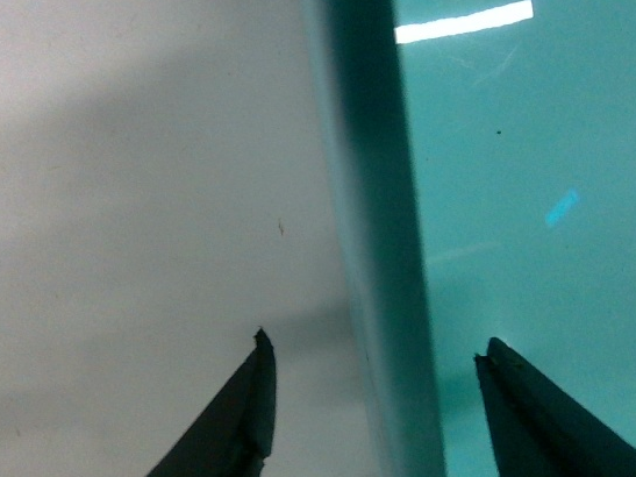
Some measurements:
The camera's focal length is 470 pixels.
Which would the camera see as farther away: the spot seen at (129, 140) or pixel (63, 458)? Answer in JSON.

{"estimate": "pixel (63, 458)"}

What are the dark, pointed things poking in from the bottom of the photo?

They look like the tips of the gripper's two fingers.

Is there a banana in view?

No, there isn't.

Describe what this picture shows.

A close, blurry view of two dark gripper fingertips over a pale grey surface on the left and a smooth teal surface on the right, with a darker teal band between them.

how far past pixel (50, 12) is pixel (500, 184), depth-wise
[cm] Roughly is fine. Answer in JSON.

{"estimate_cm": 2}

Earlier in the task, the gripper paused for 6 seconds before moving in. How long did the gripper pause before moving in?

It paused for 6 seconds.

